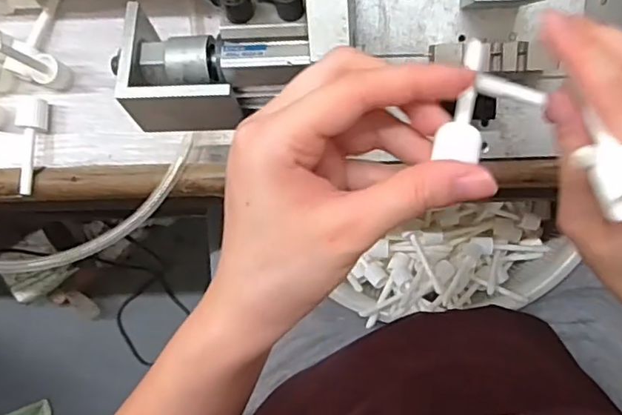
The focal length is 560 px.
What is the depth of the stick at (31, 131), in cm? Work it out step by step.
Edges: (31, 95), (31, 196)
Actual span ≈ 6.8 cm
Span in pixels = 196 - 95 = 101 px
Distance = focal length · actual span / span in pixels = 560 · 6.8 / 101 = 37.7 cm
